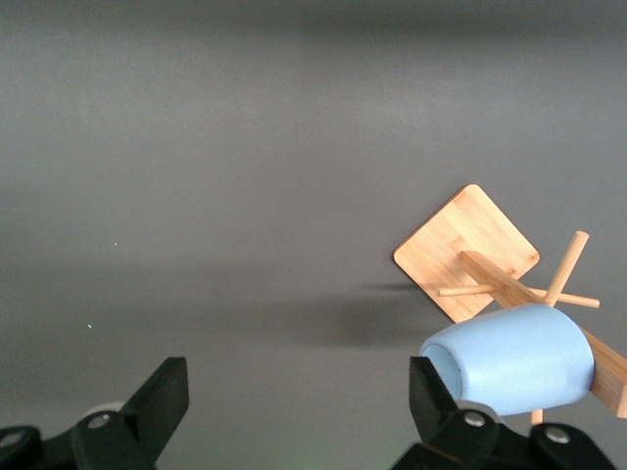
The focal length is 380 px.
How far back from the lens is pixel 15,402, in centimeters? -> Approximately 64.9 cm.
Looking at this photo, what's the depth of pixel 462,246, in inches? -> Approximately 21.7 in.
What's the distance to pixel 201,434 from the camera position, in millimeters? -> Approximately 650 mm.
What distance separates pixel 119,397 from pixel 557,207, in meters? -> Approximately 0.763 m.
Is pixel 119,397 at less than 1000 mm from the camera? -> Yes.
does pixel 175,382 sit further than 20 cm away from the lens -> No.
